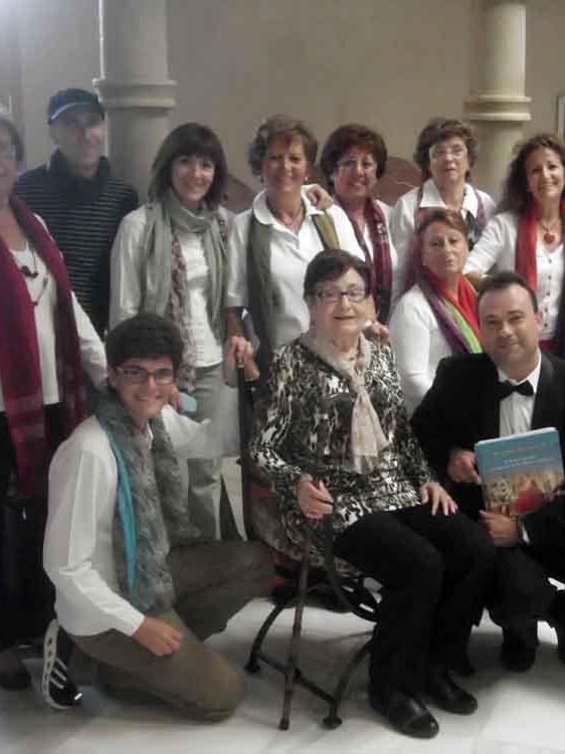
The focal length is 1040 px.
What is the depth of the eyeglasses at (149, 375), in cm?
251.5
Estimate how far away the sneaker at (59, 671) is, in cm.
276.1
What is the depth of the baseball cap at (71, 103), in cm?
358.6
